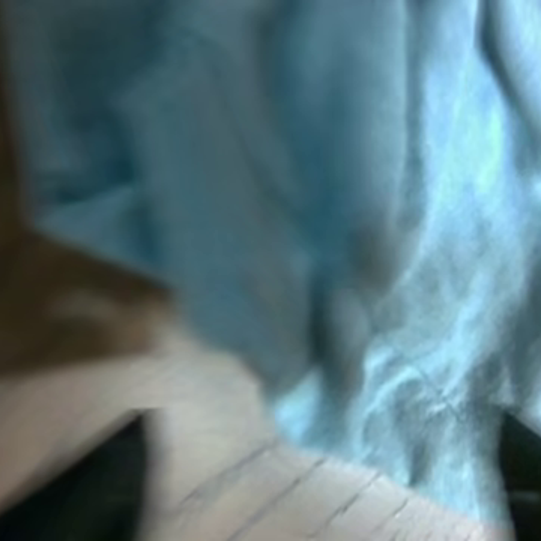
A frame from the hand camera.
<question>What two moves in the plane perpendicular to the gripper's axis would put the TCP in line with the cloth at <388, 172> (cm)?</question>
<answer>Right 1.6 cm / up 4.4 cm</answer>
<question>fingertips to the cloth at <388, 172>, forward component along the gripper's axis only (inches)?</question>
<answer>1.7 in</answer>
